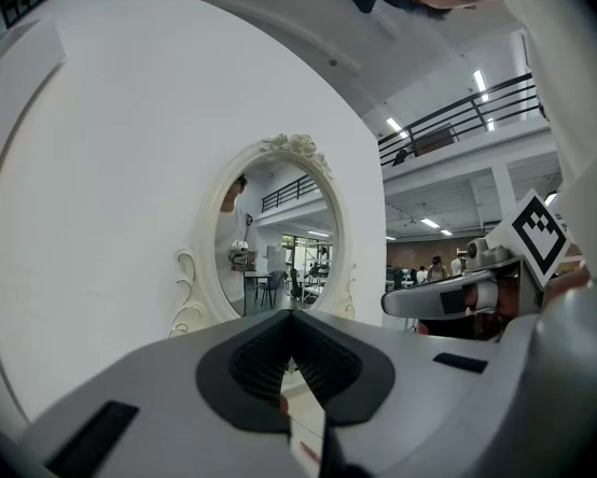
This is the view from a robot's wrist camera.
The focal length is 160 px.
I want to know how far the point at column 255, row 323 is from the camera.
A) 157 millimetres
B) 89 millimetres
B)
Am I right that the point at column 399, row 173 is closer to the camera than the point at column 240, row 266, or not?
A) Yes
B) No
B)
Check if the point at column 286, row 190 is closer to camera than the point at column 359, row 240.
A) Yes
B) No
A)
Find the real distance, not the image one, between the point at column 286, row 190 and the point at column 399, row 173.
A) 5307 millimetres
B) 2860 millimetres
C) 9847 millimetres
D) 1542 millimetres
B)
distance from camera to the point at column 225, row 116?
A) 244 millimetres
B) 403 millimetres
B)
Could you estimate how far the point at column 265, row 141 is from the camera?
A) 443 millimetres
B) 754 millimetres
A)
Measure how far the point at column 255, row 323 and the point at column 240, row 266 are from each other.
A) 247 millimetres
B) 113 millimetres
C) 167 millimetres
D) 366 millimetres
D)
